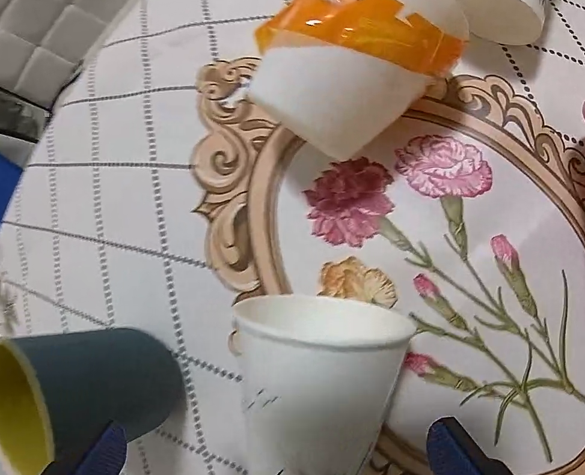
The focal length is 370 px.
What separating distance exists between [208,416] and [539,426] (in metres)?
0.19

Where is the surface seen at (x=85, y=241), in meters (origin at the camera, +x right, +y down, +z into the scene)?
(-0.158, -0.003, 0.252)

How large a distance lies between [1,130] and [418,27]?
3.311ft

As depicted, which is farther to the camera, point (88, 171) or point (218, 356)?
point (88, 171)

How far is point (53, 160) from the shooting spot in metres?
0.28

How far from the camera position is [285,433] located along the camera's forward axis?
12.0 centimetres

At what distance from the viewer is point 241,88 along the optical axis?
0.22 metres

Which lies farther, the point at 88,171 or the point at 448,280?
the point at 88,171

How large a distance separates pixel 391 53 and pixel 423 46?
1.5 centimetres

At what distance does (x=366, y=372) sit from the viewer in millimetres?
117

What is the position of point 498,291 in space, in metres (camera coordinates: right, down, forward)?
(0.101, 0.022, 0.159)

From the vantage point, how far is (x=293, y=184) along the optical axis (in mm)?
201

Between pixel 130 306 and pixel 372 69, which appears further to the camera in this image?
pixel 130 306

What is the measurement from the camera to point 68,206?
26.4cm

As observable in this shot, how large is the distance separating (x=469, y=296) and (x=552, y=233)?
0.186 feet

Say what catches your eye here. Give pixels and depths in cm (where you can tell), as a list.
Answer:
- white paper cup (317, 397): 11.6 cm
- orange band (358, 43)

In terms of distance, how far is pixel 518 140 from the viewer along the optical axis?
164 mm

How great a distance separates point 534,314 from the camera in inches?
5.94
